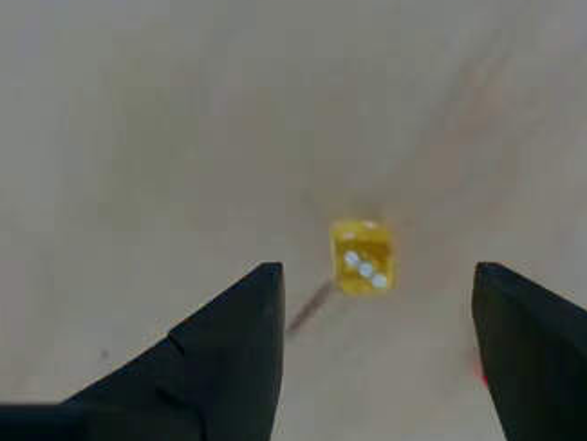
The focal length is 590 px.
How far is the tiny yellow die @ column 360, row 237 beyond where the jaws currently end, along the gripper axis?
44 mm or so.
